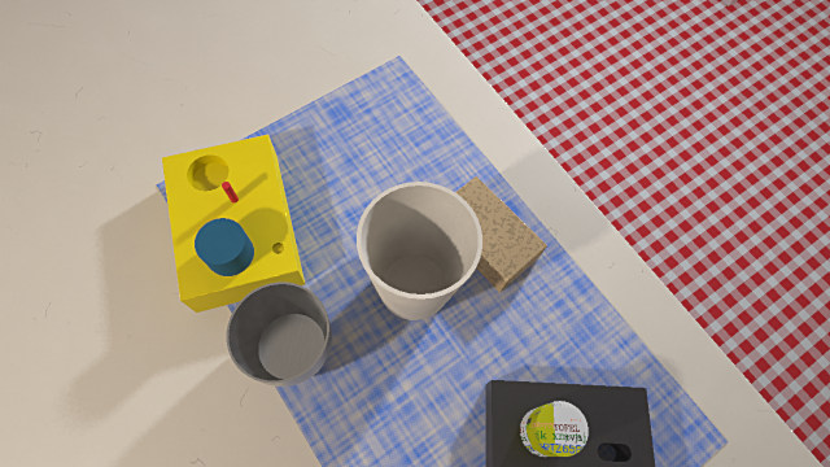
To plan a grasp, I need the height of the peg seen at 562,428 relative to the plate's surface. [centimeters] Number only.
5
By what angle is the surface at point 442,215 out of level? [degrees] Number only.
83
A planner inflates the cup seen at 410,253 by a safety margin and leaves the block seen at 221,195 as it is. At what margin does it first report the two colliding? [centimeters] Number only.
6
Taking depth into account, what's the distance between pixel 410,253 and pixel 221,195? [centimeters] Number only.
16
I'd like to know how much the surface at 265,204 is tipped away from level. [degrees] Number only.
0
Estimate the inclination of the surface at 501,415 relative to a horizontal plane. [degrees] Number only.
0
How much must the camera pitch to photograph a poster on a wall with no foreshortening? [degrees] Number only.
67
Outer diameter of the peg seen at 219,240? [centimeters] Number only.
4
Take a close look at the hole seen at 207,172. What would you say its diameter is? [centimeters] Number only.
3
